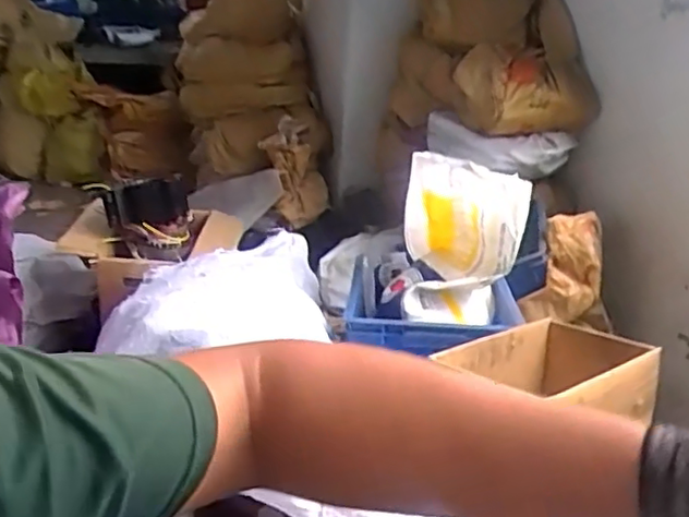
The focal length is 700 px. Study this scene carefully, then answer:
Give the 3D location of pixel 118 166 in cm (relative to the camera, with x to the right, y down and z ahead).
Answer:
(-79.9, -32.5, 245.8)

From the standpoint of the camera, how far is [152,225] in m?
1.439

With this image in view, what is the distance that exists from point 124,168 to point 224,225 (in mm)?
1014

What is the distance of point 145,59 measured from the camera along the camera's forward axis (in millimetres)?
2669

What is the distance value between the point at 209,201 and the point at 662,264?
130.6cm

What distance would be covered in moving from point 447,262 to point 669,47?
718 mm

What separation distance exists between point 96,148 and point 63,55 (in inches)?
17.53

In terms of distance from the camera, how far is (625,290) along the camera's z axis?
1637 mm

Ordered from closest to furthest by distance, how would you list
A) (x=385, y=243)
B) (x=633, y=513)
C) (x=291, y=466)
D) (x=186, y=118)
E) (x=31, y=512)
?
(x=31, y=512) → (x=633, y=513) → (x=291, y=466) → (x=385, y=243) → (x=186, y=118)

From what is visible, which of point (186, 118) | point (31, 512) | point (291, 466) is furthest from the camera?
point (186, 118)

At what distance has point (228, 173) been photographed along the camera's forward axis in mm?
2076

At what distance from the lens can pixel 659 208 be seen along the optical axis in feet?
5.015

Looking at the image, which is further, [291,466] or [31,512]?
[291,466]

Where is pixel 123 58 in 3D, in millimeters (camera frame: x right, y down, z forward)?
(-866, -784, 2728)

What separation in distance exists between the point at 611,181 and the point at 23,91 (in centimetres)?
207.7

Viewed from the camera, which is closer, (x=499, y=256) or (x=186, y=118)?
(x=499, y=256)

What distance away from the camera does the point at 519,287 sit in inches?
55.74

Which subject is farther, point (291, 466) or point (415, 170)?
point (415, 170)

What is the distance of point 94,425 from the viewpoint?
0.323 meters

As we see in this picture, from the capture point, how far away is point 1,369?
12.04 inches

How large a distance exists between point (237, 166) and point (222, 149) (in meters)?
0.063

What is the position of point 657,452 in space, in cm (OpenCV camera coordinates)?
(15.5, 9.6, 34.4)

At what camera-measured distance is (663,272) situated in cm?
150.7
